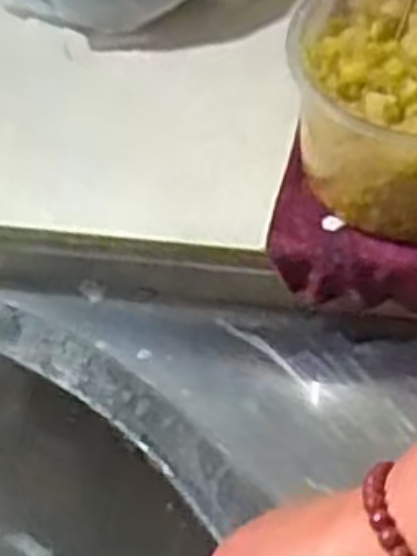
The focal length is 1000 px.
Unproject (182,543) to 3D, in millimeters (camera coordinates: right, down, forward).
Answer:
(-14, 135, 499)

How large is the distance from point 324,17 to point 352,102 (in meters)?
0.060

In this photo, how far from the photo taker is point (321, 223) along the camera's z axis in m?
0.603

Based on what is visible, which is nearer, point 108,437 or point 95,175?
point 108,437

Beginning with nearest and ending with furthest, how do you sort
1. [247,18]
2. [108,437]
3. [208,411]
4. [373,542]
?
1. [373,542]
2. [108,437]
3. [208,411]
4. [247,18]

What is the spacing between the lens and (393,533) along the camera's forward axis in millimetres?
328

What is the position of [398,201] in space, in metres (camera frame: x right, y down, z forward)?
(0.107, -0.042, 0.570)

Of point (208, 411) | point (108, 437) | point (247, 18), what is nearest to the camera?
point (108, 437)

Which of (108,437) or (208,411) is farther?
(208,411)

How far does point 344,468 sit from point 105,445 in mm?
140

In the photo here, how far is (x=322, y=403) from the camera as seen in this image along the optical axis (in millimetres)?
603

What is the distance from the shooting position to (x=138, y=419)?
528 millimetres

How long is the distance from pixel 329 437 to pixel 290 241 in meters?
0.118

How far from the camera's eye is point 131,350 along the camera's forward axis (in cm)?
62.8

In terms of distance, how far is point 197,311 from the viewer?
65.6 centimetres

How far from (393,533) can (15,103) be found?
0.461 metres

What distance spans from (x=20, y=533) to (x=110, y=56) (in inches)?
12.98

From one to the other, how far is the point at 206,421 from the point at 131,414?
81mm

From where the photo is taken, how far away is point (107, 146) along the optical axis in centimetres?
66.5

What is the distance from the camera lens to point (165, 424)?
0.523 m

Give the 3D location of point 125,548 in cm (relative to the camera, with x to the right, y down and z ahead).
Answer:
(-4.6, 14.8, 53.8)

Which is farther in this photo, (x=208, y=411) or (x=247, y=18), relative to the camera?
(x=247, y=18)

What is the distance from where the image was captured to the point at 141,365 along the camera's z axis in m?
0.620
